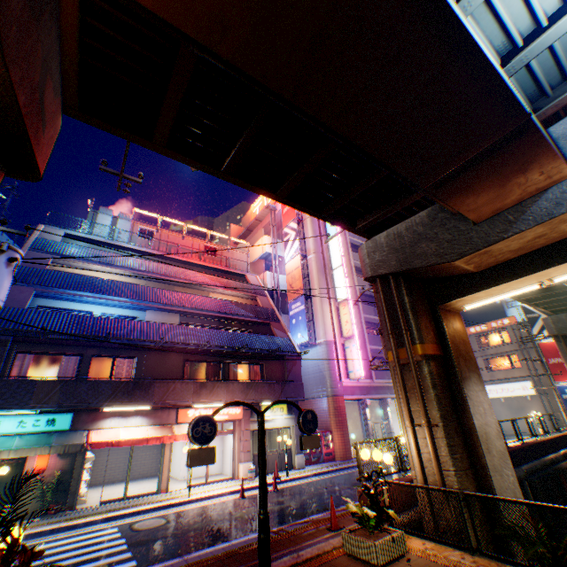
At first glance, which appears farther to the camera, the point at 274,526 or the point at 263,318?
the point at 263,318

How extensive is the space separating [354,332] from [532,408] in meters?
24.7

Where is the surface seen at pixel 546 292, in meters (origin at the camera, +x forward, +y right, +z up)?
(17.77, 16.46, -0.58)

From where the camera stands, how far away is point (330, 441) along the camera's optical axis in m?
21.8

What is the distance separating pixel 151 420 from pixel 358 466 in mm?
11270

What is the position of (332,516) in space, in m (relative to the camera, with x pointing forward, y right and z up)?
(8.91, 1.54, -7.31)

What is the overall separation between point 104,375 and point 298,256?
63.4ft

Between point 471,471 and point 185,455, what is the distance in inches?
659

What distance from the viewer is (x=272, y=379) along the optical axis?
2067 centimetres

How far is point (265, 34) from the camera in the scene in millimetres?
3744

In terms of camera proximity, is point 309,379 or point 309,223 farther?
point 309,223

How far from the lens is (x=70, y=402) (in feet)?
42.3

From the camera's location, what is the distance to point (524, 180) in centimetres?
654

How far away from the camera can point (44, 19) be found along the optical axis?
3.90 metres

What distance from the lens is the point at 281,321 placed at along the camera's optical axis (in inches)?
949

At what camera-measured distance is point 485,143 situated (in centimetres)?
553

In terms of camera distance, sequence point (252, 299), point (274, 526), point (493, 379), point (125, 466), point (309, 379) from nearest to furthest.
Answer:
point (274, 526), point (125, 466), point (309, 379), point (252, 299), point (493, 379)

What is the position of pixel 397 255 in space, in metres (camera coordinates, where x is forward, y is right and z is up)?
(9.81, 3.94, 0.97)

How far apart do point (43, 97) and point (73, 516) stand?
15.3 m

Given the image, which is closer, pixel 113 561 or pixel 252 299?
pixel 113 561

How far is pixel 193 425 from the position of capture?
17.6ft

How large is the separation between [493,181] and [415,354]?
5.38m

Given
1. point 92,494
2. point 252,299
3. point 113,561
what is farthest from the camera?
point 252,299
